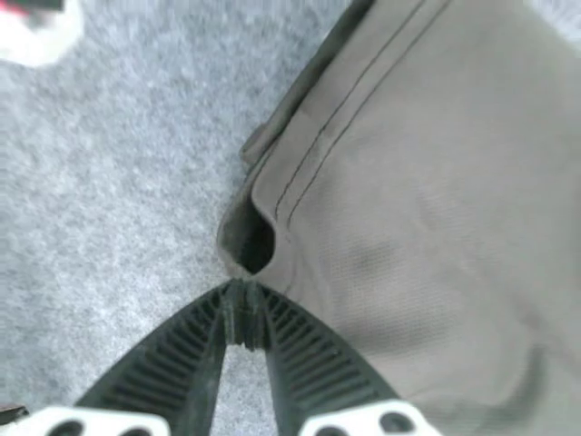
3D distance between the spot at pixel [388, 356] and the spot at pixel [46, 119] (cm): 20.2
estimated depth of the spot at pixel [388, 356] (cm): 16.9
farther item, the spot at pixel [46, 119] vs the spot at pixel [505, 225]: spot at pixel [46, 119]
